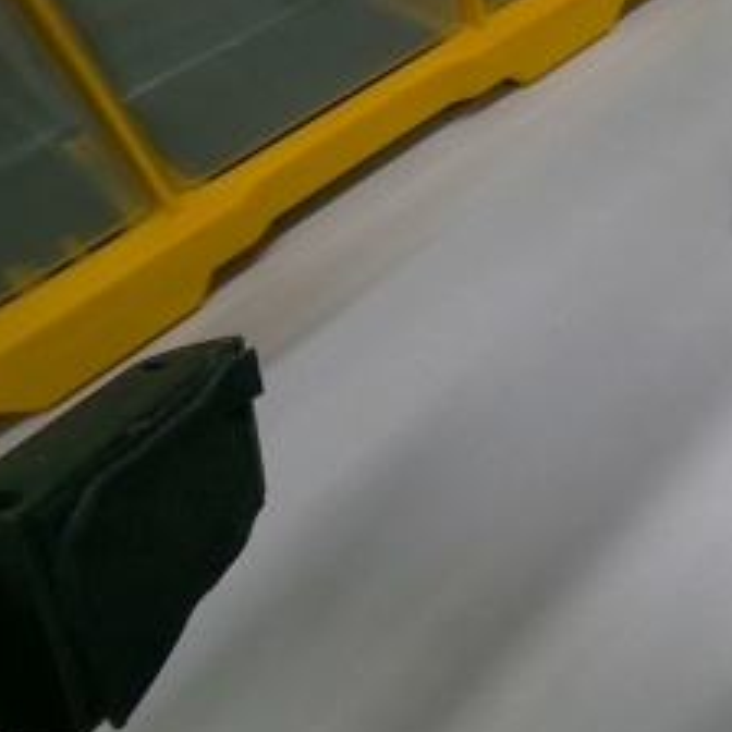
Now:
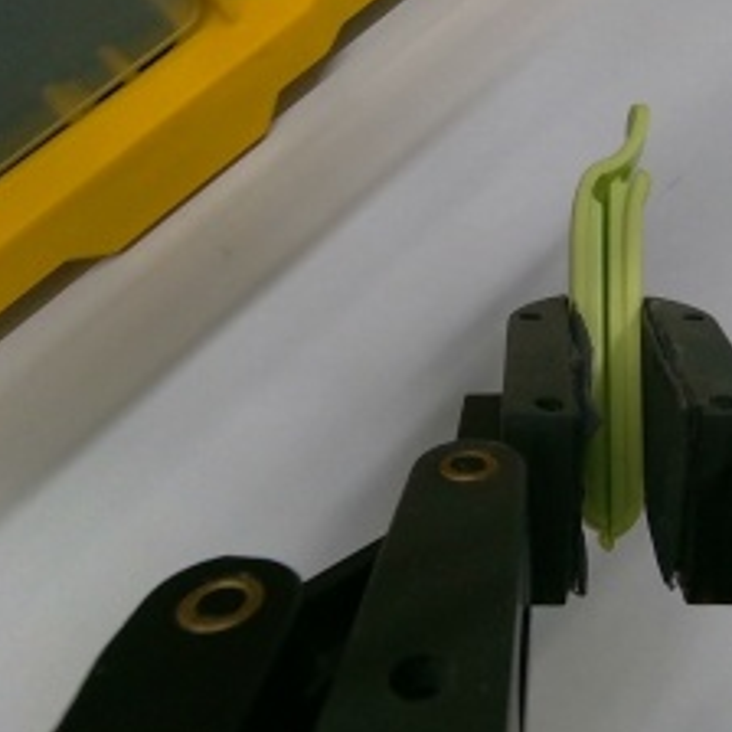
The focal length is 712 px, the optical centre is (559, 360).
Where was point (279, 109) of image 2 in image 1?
[215, 284]
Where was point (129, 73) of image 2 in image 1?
[79, 253]
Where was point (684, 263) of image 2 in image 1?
[556, 402]
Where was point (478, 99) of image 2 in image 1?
[387, 273]
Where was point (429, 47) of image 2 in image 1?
[351, 234]
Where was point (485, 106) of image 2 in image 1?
[392, 278]
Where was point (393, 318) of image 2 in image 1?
[286, 458]
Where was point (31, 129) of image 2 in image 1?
out of view
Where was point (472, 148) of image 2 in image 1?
[376, 312]
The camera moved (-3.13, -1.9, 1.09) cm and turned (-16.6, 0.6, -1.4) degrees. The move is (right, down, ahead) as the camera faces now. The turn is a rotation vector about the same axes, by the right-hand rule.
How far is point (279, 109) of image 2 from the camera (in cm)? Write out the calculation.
In image 1: (215, 284)
Lens distortion: small
Corrected for the turn = (215, 284) rotated by (16.6, -0.6, 1.4) degrees = (183, 52)
Shift in x = 183 − 279 = -96 px
Pixels from centre = 183 − 559 = -376 px
Depth = (focal length × move right − pixels from centre × move ahead) / shift = (712 × (-3.13) − (-376) × 1.09) / (-96) = (-2228.56 − (-409.84)) / (-96) = -1818.72 / (-96) = 18.9 cm
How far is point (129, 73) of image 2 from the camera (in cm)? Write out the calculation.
In image 1: (79, 253)
Lens distortion: small
Corrected for the turn = (79, 253) rotated by (16.6, -0.6, 1.4) degrees = (27, 10)
Shift in x = 27 − 129 = -102 px
Pixels from centre = 27 − 559 = -532 px
Depth = (focal length × move right − pixels from centre × move ahead) / shift = (712 × (-3.13) − (-532) × 1.09) / (-102) = (-2228.56 − (-579.88)) / (-102) = -1648.68 / (-102) = 16.2 cm
